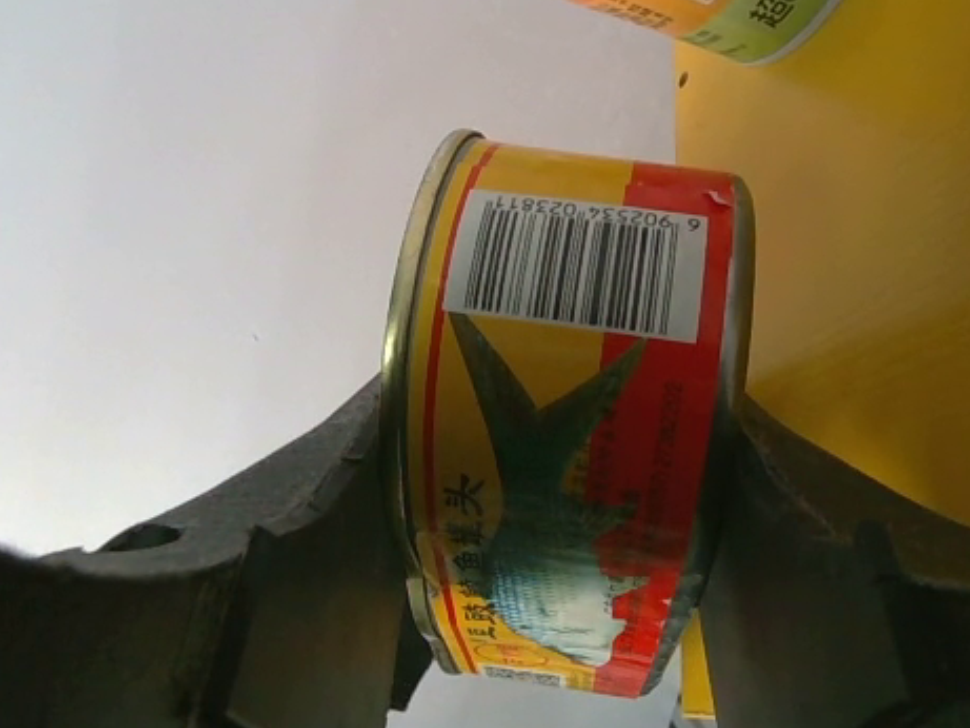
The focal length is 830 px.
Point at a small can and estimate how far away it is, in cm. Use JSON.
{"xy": [569, 329], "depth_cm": 9.8}
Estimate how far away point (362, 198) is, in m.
0.610
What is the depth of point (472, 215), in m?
0.104
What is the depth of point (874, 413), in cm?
14.5
